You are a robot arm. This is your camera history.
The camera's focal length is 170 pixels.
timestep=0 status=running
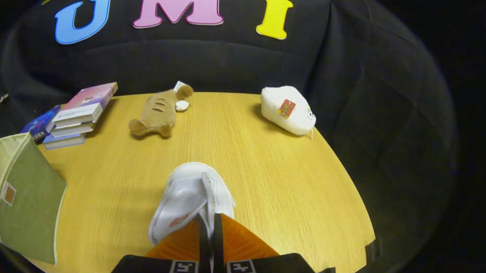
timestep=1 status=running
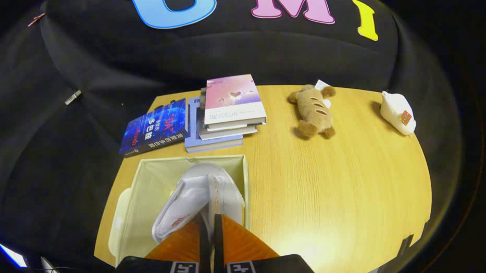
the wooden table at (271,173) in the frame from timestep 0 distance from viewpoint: 368 mm
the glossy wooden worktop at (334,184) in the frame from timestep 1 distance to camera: 375 mm
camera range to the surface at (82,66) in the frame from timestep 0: 424 mm
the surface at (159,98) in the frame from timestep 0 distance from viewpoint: 462 mm
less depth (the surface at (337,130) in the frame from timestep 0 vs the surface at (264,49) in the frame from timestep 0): the surface at (264,49) in the frame from timestep 0
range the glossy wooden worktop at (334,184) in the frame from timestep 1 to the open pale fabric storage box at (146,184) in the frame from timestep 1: 427 mm
